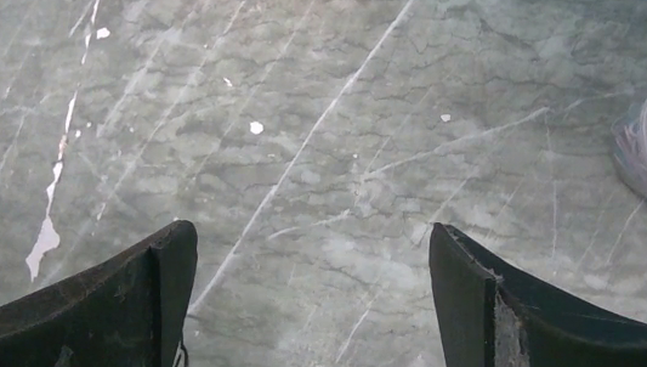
Straight-line distance, the surface at 325,191 to the surface at 38,56: twenty centimetres.
The segment joining the surface at 147,353 and the surface at 228,308 has a length of eighteen centimetres.
The z-distance from the camera to the surface at 325,191 is twenty-seven centimetres.
